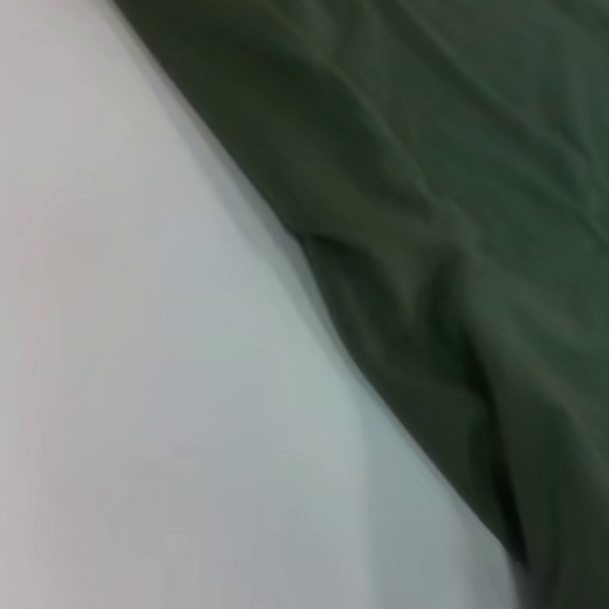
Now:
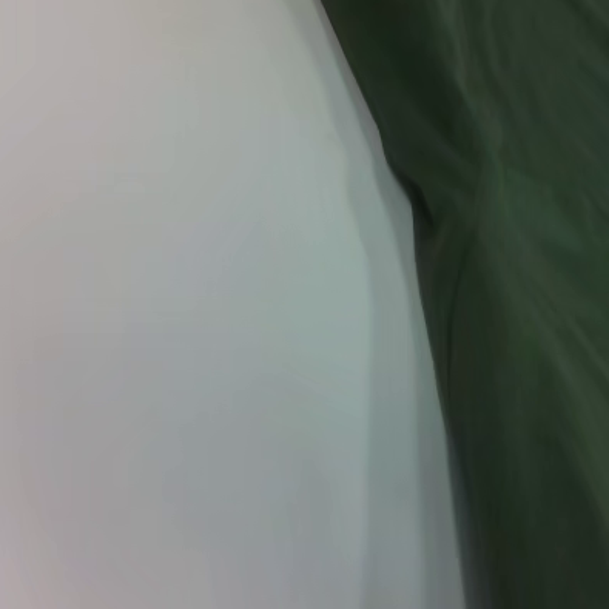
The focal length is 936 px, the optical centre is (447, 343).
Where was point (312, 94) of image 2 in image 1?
[233, 309]
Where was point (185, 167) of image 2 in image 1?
[93, 441]
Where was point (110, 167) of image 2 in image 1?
[3, 470]
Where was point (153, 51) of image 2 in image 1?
[44, 315]
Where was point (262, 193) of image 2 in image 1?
[187, 444]
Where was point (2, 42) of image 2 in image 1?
out of view
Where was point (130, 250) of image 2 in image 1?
[34, 567]
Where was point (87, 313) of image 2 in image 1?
out of view
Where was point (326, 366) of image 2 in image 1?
out of view
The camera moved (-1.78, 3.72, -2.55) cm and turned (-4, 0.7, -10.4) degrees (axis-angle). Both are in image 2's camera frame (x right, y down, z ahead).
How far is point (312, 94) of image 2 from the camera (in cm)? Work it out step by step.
Same point in image 1: (233, 309)
Lens distortion: small
Corrected for the turn = (233, 309) rotated by (4, -0.7, 10.4) degrees = (235, 204)
Shift in y = 204 - 94 = 110 px
Pixels from centre = 204 - 343 = -139 px
Depth = (focal length * move down - pixels from centre * move ahead) / shift = (936 * 3.72 - (-139) * (-2.55)) / 110 = (3481.92 - 354.45) / 110 = 3127.47 / 110 = 28.4 cm
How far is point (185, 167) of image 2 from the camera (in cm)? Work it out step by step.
Same point in image 1: (93, 441)
Lens distortion: small
Corrected for the turn = (93, 441) rotated by (4, -0.7, 10.4) degrees = (75, 309)
Shift in y = 309 - 167 = 142 px
Pixels from centre = 309 - 343 = -34 px
Depth = (focal length * move down - pixels from centre * move ahead) / shift = (936 * 3.72 - (-34) * (-2.55)) / 142 = (3481.92 - 86.7) / 142 = 3395.22 / 142 = 23.9 cm
